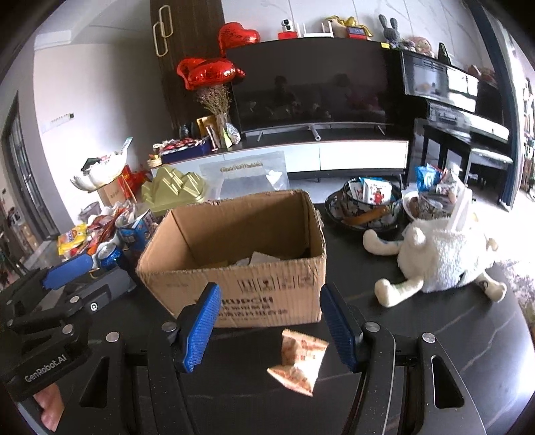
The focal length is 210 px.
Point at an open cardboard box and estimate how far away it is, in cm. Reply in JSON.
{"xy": [234, 291], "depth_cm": 22.6}
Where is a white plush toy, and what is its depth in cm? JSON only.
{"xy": [441, 258], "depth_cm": 23.6}
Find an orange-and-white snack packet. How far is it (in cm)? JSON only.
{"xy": [298, 361], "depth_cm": 21.2}
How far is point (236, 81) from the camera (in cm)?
120.8
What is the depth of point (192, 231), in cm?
35.5
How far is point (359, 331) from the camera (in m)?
0.07
